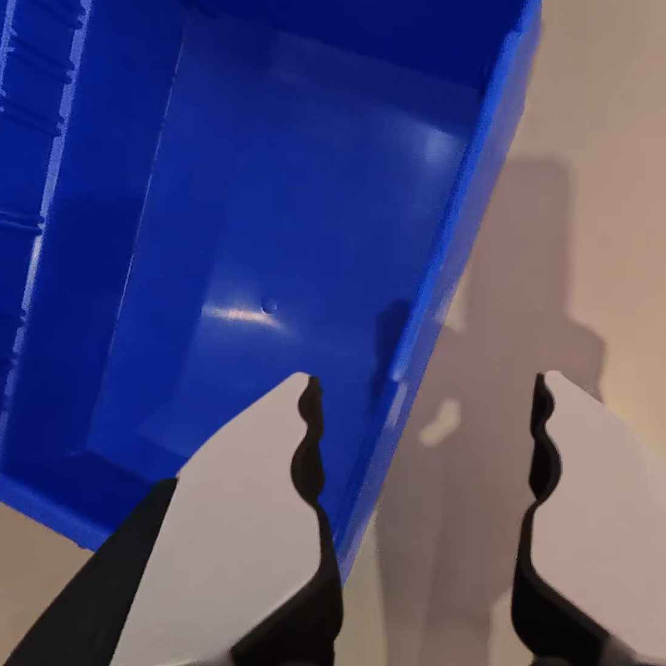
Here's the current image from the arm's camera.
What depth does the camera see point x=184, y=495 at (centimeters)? 9.1 cm
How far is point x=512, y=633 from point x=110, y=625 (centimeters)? 23.4 cm
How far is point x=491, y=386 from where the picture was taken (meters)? 0.235 m
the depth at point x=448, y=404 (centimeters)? 24.4 cm
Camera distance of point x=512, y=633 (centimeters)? 22.5 cm
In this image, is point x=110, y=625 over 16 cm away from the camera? Nope
